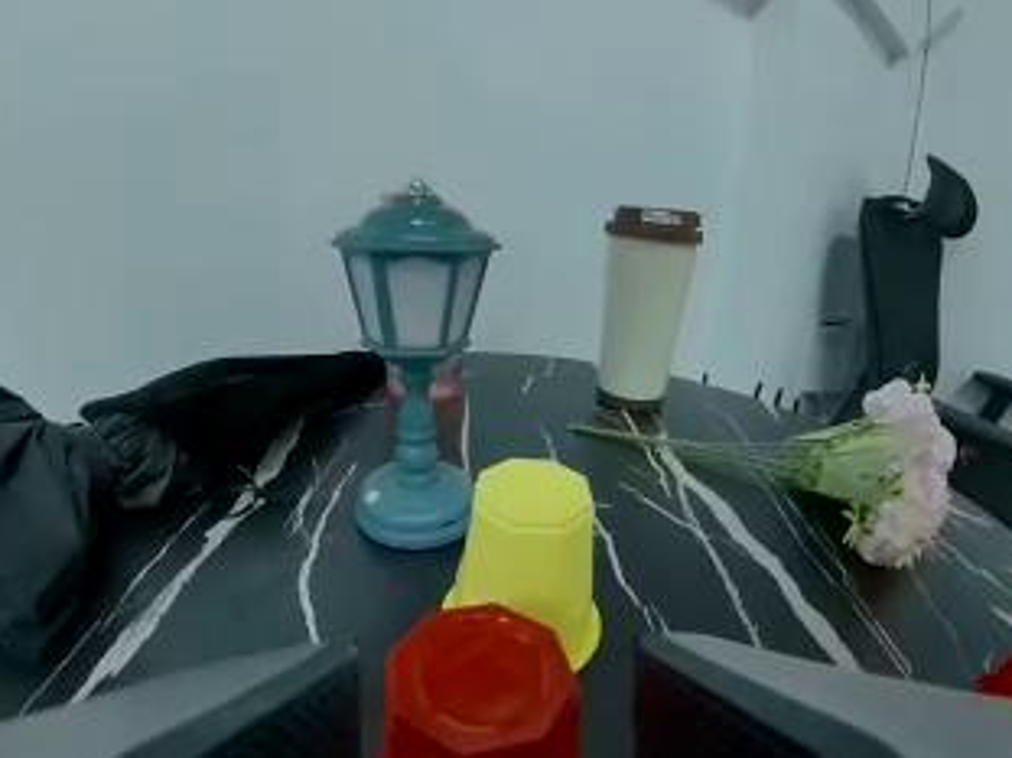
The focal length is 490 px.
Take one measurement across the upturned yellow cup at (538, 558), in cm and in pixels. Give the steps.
Physical size: about 5.2 cm
Edge pixels: (467, 539), (593, 573)
Size in the image = sqrt((593 - 467)^2 + (573 - 539)^2) = 131 px
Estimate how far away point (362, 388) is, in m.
0.468
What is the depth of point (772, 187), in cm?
85.9
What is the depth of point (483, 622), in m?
0.125
